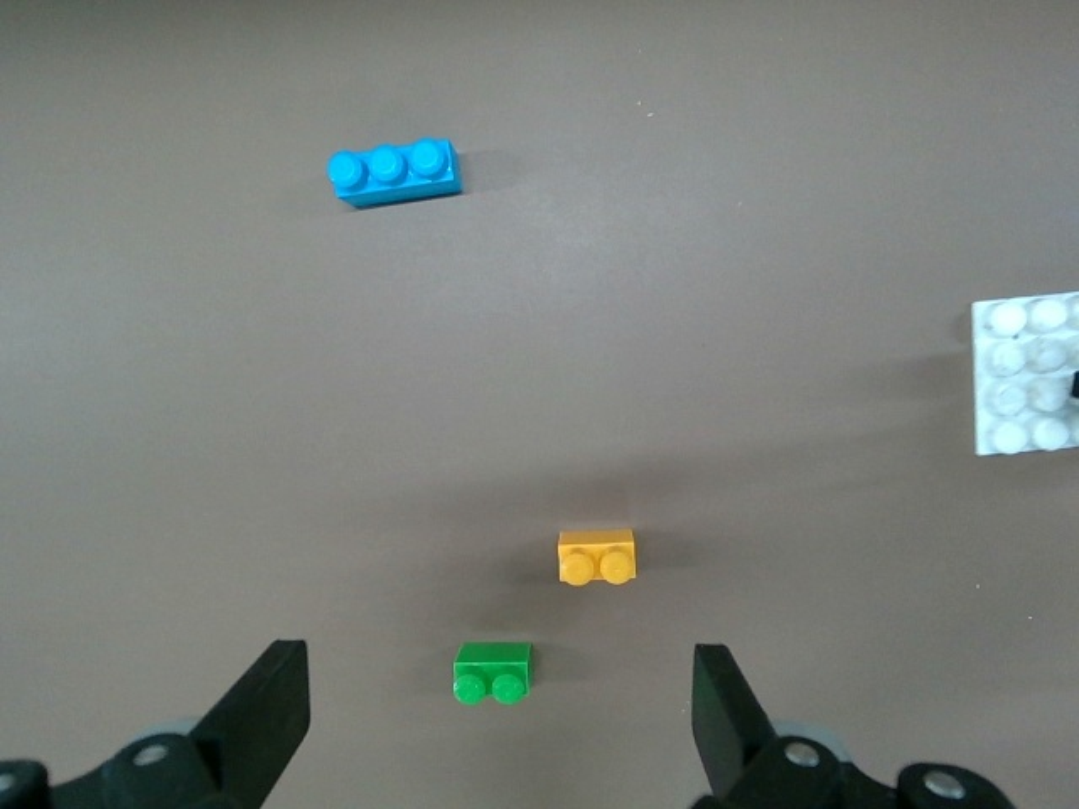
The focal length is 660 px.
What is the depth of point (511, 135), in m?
0.53
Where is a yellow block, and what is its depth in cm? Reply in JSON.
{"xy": [590, 555], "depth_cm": 53.5}
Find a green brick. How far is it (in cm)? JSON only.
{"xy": [489, 669], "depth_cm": 54.2}
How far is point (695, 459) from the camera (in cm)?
55.5
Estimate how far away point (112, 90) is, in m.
0.53
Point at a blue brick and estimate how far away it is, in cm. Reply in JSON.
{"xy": [422, 169], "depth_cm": 48.7}
